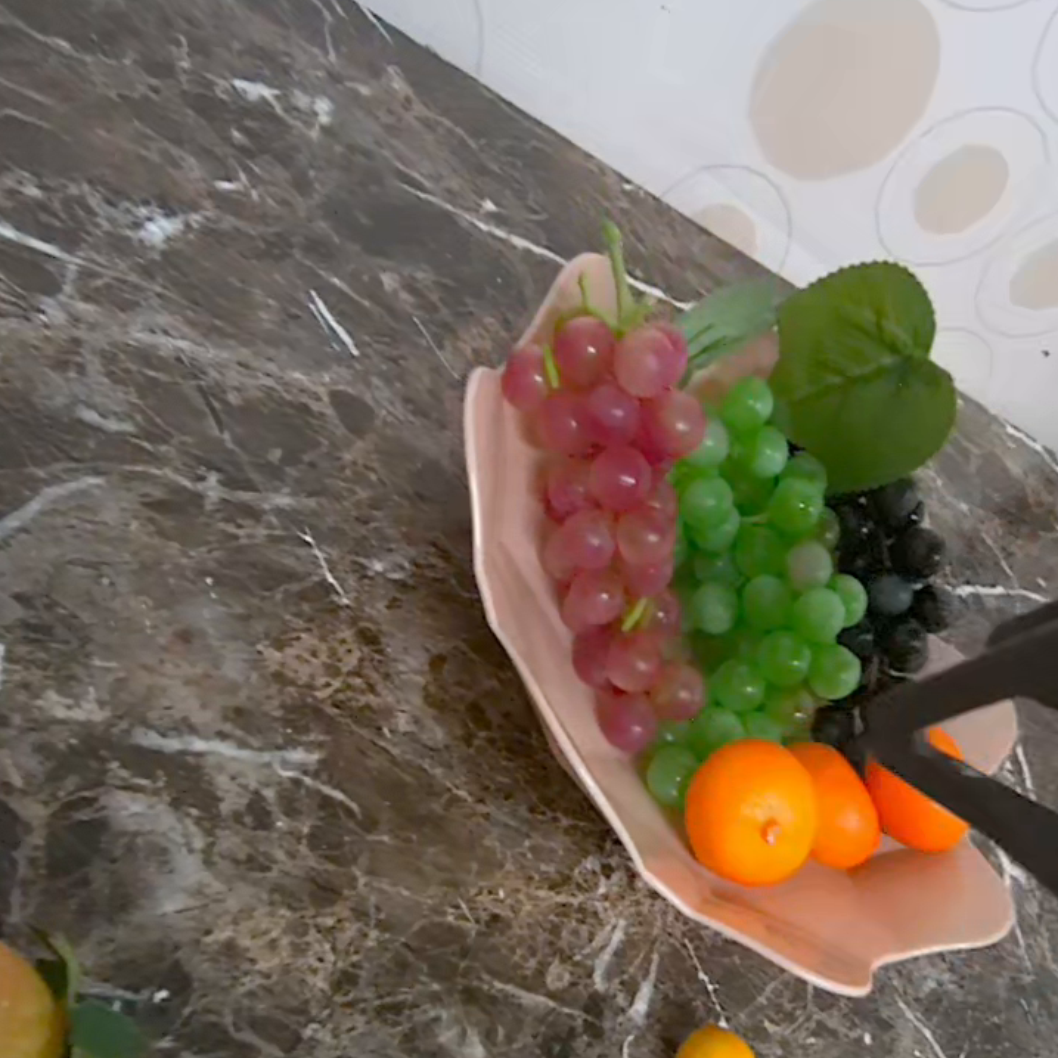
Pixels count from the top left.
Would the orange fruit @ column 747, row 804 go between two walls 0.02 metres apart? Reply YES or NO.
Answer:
NO
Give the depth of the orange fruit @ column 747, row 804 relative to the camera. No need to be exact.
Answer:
about 0.30 metres
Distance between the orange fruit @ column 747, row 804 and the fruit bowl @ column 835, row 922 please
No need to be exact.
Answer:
about 0.05 metres
